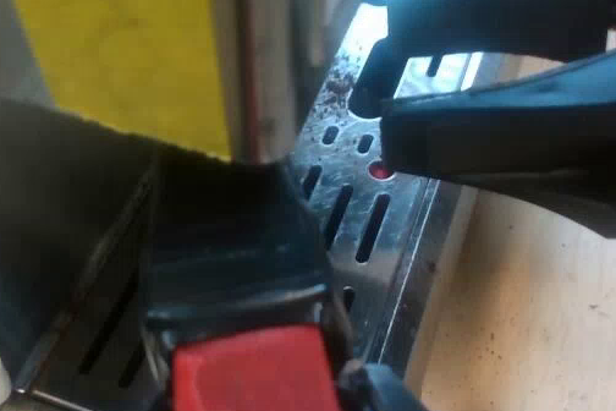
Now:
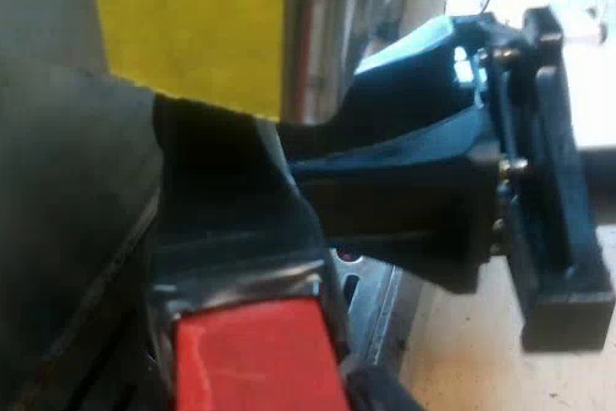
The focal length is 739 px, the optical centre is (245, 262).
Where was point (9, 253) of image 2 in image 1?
[26, 195]
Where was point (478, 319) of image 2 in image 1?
[520, 227]
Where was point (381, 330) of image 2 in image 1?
[411, 254]
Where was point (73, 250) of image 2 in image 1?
[96, 179]
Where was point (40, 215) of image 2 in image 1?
[57, 152]
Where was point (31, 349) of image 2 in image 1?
[59, 281]
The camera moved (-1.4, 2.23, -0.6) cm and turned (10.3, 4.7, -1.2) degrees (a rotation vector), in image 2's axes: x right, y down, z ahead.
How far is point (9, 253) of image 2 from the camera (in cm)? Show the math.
Match in image 1: (26, 195)
Lens distortion: small
With the camera's turn undone = (26, 195) rotated by (-10.3, -4.7, 1.2) degrees = (-42, 323)
Disparity in y = 323 - 253 = 70 px
Pixels from centre = 323 - 262 = 61 px
Depth = (focal length * move down - pixels from centre * move ahead) / disparity = (739 * 2.23 - 61 * (-0.6)) / 70 = (1647.97 - (-36.6)) / 70 = 1684.57 / 70 = 24.1 cm
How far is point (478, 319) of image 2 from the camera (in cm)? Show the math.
Match in image 1: (520, 227)
Lens distortion: small
With the camera's turn undone = (520, 227) rotated by (-10.3, -4.7, 1.2) degrees = (454, 365)
Disparity in y = 365 - 319 = 46 px
Pixels from centre = 365 - 262 = 103 px
Depth = (focal length * move down - pixels from centre * move ahead) / disparity = (739 * 2.23 - 103 * (-0.6)) / 46 = (1647.97 - (-61.8)) / 46 = 1709.77 / 46 = 37.2 cm
